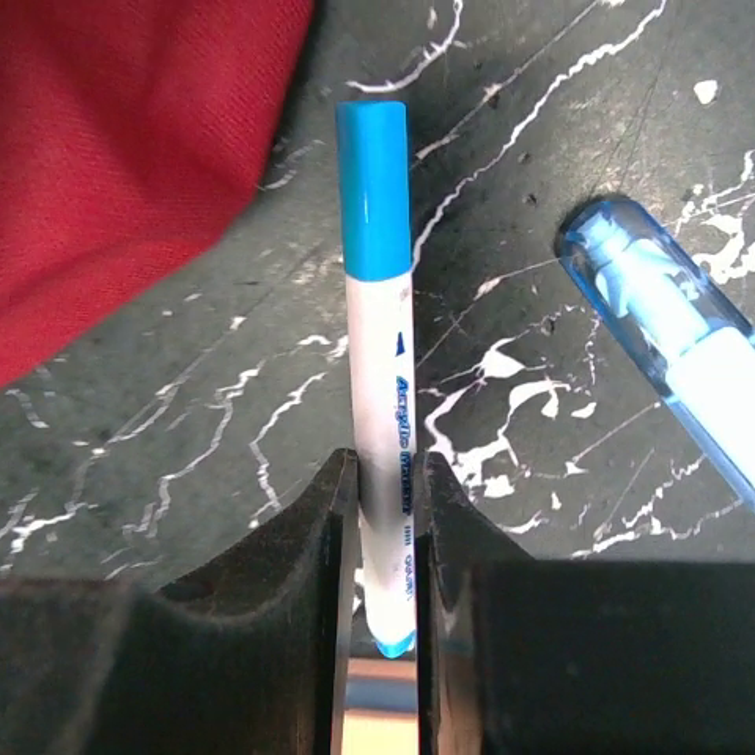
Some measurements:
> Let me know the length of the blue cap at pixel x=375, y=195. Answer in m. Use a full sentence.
Based on the photo, the length of the blue cap at pixel x=375, y=195 is estimated at 0.03m.
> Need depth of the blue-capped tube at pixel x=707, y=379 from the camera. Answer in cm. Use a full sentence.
Relative to the camera, the blue-capped tube at pixel x=707, y=379 sits at a depth of 14cm.
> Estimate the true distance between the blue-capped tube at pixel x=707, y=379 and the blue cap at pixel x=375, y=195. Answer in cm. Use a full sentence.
From the blue-capped tube at pixel x=707, y=379 to the blue cap at pixel x=375, y=195 it is 8cm.
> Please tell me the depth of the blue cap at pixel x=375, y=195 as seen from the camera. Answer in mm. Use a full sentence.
The range from the camera to the blue cap at pixel x=375, y=195 is 118mm.
